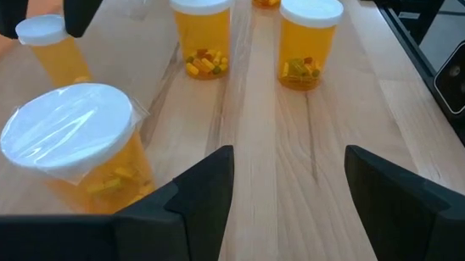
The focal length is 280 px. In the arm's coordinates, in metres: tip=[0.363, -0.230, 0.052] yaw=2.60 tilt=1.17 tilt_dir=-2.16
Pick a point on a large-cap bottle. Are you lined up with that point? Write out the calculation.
Large-cap bottle: at (77, 147)
Spot straight below the gripper: (274, 221)
Gap right in the picture ≈ -0.077 m
Gap up in the picture ≈ -0.006 m, after correcting for the viewing angle (in raw pixels, the point is above the landing spot)
Picture right, in the arm's axes = (cos(yaw), sin(yaw)) = (cos(2.60), sin(2.60)) = (-0.857, 0.516)
Picture up, in the arm's axes = (-sin(yaw), cos(yaw)) = (-0.516, -0.857)
Move = gap right × picture right + gap up × picture up = -0.077 × (-0.857, 0.516) + (-0.006) × (-0.516, -0.857) = (0.069, -0.035) m
Target = tip + move = (0.363, -0.230) + (0.069, -0.035) = (0.432, -0.265) m
Distance to move = √(0.069² + (-0.035)²) = 0.077 m
Lined up (within 0.02 m)? 0.077 ≥ 0.02, so no
